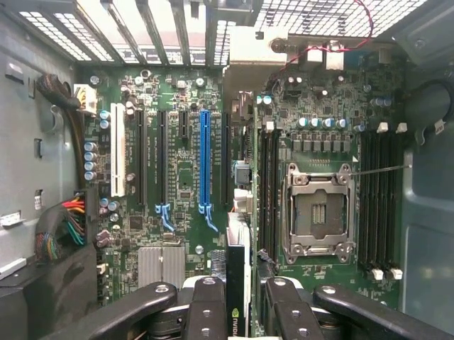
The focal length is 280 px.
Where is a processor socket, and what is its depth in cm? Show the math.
Location: (317, 213)
Edges: (317, 173), (317, 255)
Apparent size = 255 − 173 = 82 px
True size ≈ 8.3 cm
Depth = focal length × true size / apparent size = 280 × 8.3 / 82 = 28.3 cm
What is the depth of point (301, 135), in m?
0.280
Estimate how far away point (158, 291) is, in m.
0.099
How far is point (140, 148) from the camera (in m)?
0.266
